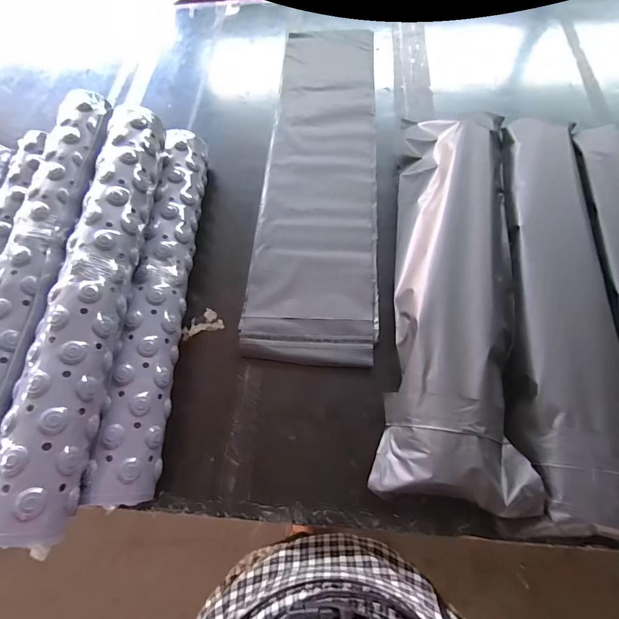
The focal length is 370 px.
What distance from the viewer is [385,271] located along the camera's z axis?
612 millimetres

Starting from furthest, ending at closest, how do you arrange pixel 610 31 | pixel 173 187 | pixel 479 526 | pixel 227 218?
pixel 610 31 → pixel 227 218 → pixel 173 187 → pixel 479 526

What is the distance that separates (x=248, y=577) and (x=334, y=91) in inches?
35.43

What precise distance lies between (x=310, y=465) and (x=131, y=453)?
0.225 meters

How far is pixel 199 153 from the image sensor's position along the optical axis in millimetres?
693

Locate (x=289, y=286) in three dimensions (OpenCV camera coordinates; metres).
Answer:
(-0.033, -0.037, 0.609)

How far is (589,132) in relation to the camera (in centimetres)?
62.8

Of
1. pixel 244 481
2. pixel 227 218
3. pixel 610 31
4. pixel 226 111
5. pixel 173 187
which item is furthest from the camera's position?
pixel 610 31

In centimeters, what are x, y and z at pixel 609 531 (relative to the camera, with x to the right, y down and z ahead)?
(30.5, 22.5, 37.6)

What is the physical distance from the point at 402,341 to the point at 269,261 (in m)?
0.265

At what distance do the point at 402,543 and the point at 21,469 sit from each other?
3.587ft

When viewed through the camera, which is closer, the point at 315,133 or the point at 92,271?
the point at 92,271

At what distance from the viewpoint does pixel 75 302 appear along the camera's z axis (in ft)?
1.454

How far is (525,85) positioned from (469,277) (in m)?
0.633

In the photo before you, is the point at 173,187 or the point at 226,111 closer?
the point at 173,187

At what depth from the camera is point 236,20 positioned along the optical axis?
979mm

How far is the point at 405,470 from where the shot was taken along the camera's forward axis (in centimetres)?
42.3

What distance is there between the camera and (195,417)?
0.532 meters

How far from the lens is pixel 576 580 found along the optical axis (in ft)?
4.594

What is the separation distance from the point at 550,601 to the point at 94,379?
6.204 feet

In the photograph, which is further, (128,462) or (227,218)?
(227,218)

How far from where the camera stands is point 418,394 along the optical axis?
0.452m

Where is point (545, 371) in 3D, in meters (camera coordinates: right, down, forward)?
(0.281, 0.073, 0.440)
